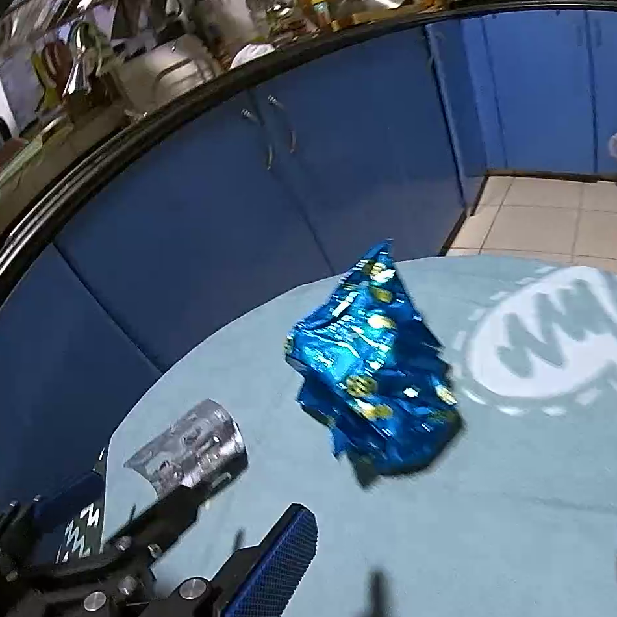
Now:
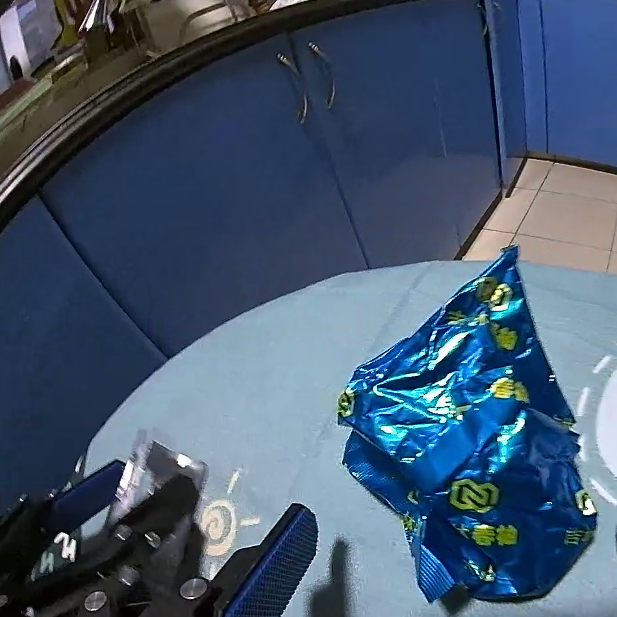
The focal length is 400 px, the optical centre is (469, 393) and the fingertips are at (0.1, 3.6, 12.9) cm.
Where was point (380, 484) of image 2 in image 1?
[317, 405]
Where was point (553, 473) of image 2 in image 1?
[420, 376]
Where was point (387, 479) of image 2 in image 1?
[318, 400]
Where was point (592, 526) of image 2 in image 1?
[452, 410]
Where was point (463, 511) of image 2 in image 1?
[356, 397]
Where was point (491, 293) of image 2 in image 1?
[370, 269]
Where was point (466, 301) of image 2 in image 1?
[356, 276]
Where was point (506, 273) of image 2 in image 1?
[381, 256]
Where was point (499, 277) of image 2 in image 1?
[376, 259]
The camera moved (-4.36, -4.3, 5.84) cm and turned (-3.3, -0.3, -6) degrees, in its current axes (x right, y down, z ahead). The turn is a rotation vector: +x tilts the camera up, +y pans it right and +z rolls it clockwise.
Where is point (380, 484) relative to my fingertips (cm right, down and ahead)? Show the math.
Match in image 1: (317, 405)
Lens distortion: small
With the camera's turn undone = (317, 405) rotated by (3.3, 0.3, 6) degrees = (320, 366)
Disparity in y = 366 - 484 = -118 px
Pixels from centre = 366 - 393 = -27 px
Depth = (focal length * move down - pixels from centre * move ahead) / disparity = (400 * (-4.3) - (-27) * 5.84) / (-118) = (-1720 - (-157.68)) / (-118) = -1562.32 / (-118) = 13.2 cm
Right of the camera = (x - centre x) * depth / focal length = (380 - 469) * 13.2 / 400 = -2.9 cm
Down from the camera = (y - centre y) * depth / focal length = (484 - 393) * 13.2 / 400 = 3.0 cm
Offset = (right, down, depth) - fingertips = (-2.9, 3.0, 13.2) - (0.1, 3.6, 12.9) = (-3.0, -0.6, 0.3) cm
Between the fingers? maybe
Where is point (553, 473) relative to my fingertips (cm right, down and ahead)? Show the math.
Match in image 1: (420, 376)
Lens distortion: small
With the camera's turn undone = (420, 376) rotated by (3.3, 0.3, 6) degrees = (425, 348)
Disparity in x = 425 - 553 = -128 px
Pixels from centre = 425 - 469 = -44 px
Depth = (focal length * move right - pixels from centre * move ahead) / disparity = (400 * (-4.36) - (-44) * 5.84) / (-128) = (-1744 - (-256.96)) / (-128) = -1487.04 / (-128) = 11.6 cm
Right of the camera = (x - centre x) * depth / focal length = (553 - 469) * 11.6 / 400 = 2.4 cm
Down from the camera = (y - centre y) * depth / focal length = (473 - 393) * 11.6 / 400 = 2.3 cm
Offset = (right, down, depth) - fingertips = (2.4, 2.3, 11.6) - (0.1, 3.6, 12.9) = (2.3, -1.3, -1.3) cm
Between the fingers? maybe
